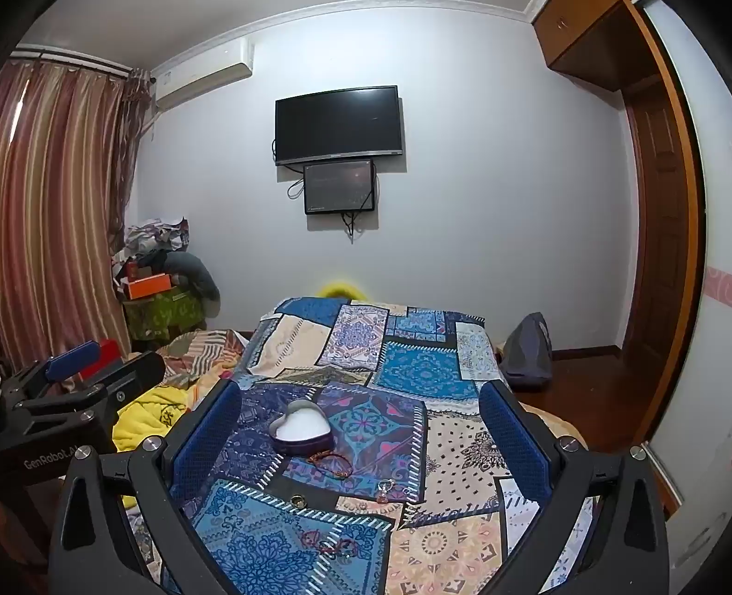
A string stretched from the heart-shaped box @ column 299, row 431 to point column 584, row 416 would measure 1.5 m.
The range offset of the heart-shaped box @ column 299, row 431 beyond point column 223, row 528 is 0.2 m.
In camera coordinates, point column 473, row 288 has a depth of 1.6 m.
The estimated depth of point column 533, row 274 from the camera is 1.5 m.
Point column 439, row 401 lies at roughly 0.6 m from the camera.
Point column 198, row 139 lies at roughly 1.5 m from the camera.
